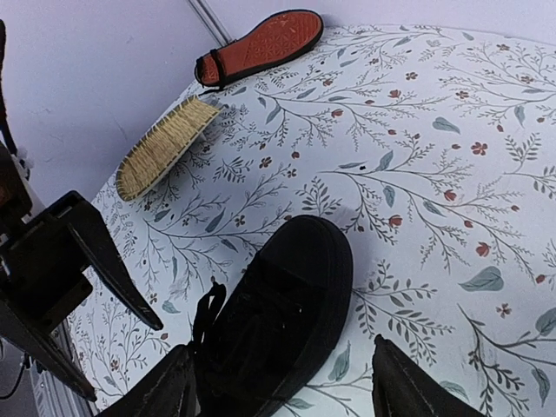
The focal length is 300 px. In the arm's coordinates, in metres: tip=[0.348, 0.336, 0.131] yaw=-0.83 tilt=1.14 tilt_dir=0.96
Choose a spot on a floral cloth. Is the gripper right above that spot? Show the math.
Floral cloth: at (408, 135)
Going straight down, the gripper lands at: (360, 374)
Offset right in the image ≈ 0.087 m
Offset up in the image ≈ 0.206 m
Image right, in the arm's axes = (cos(yaw), sin(yaw)) = (cos(-0.83), sin(-0.83)) = (0.675, -0.738)
Image up, in the arm's axes = (-sin(yaw), cos(yaw)) = (0.738, 0.675)
Move = offset right × image right + offset up × image up = 0.087 × (0.675, -0.738) + 0.206 × (0.738, 0.675) = (0.211, 0.075) m
Target = tip + move = (0.348, 0.336) + (0.211, 0.075) = (0.559, 0.411) m
Distance to move = √(0.211² + 0.075²) = 0.224 m
Lined up (within 0.02 m)? 0.224 ≥ 0.02, so no
